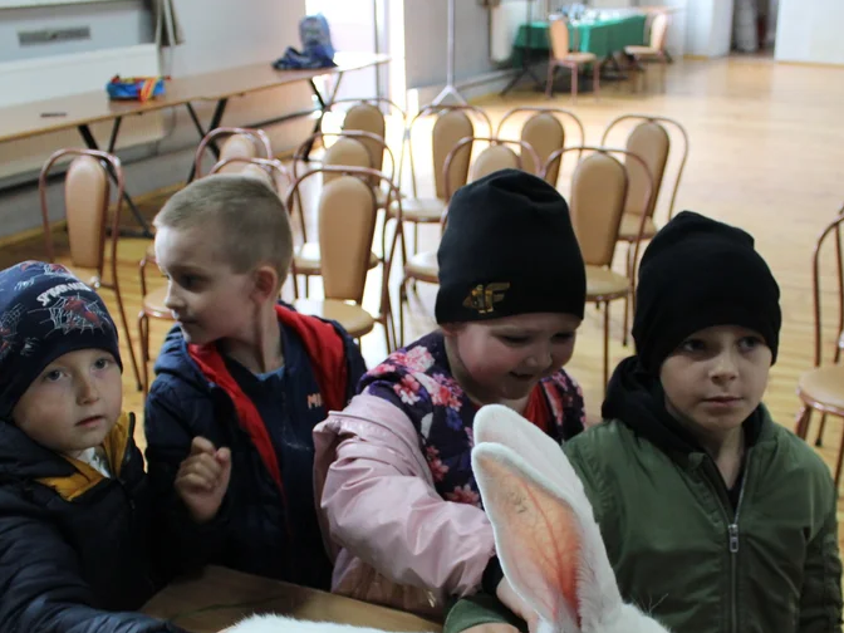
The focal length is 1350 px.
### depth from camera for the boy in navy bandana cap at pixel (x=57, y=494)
Approximately 162 cm.

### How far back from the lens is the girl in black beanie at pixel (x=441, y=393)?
The girl in black beanie at pixel (x=441, y=393) sits about 180 cm away.

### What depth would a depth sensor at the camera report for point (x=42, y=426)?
Maybe 162 cm.

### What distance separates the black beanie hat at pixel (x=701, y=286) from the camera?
The depth is 167 cm.

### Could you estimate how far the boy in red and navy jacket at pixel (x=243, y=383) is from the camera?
Maybe 196 cm.

